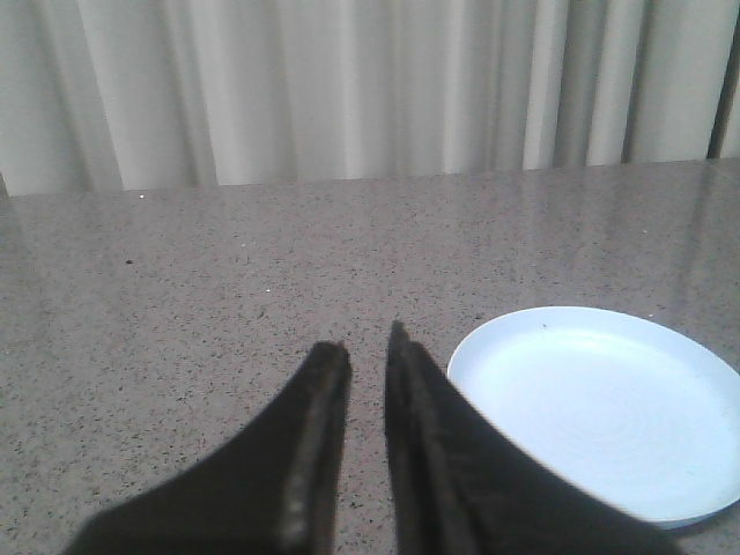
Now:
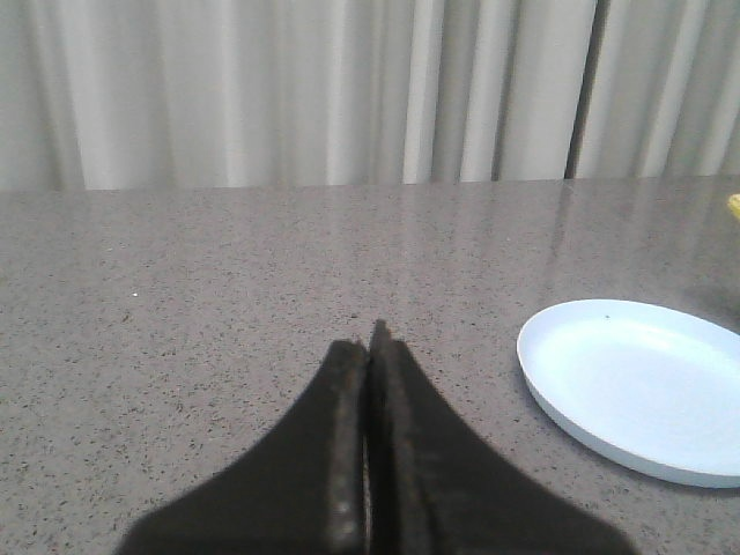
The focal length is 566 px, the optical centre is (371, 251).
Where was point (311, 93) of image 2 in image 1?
[428, 82]
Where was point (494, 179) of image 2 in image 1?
[625, 162]
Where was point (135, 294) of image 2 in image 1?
[269, 291]
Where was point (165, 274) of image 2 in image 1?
[295, 272]
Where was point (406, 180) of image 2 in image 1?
[527, 167]
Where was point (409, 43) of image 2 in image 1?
[532, 23]
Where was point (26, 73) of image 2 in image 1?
[165, 81]
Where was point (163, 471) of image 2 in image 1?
hidden
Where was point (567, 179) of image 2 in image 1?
[711, 160]
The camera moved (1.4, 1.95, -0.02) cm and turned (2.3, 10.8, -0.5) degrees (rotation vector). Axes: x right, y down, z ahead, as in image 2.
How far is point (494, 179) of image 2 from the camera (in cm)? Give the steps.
Match in image 1: (625, 162)
Lens distortion: small
With the camera's turn undone = (625, 162) rotated by (-2.3, -10.8, 0.5) degrees = (505, 192)
Shift in y = 192 - 179 = 13 px
Pixels from centre = 192 - 251 = -59 px
Depth = (focal length * move down - pixels from centre * move ahead) / shift = (566 * 1.95 - (-59) * (-0.02)) / 13 = (1103.7 - 1.18) / 13 = 1102.52 / 13 = 84.8 cm
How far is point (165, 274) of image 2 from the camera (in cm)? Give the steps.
Match in image 1: (295, 272)
Lens distortion: small
With the camera's turn undone = (295, 272) rotated by (-2.3, -10.8, 0.5) degrees = (182, 295)
Shift in y = 295 - 274 = 21 px
Pixels from centre = 295 - 251 = 44 px
Depth = (focal length * move down - pixels from centre * move ahead) / shift = (566 * 1.95 - 44 * (-0.02)) / 21 = (1103.7 - (-0.88)) / 21 = 1104.58 / 21 = 52.6 cm
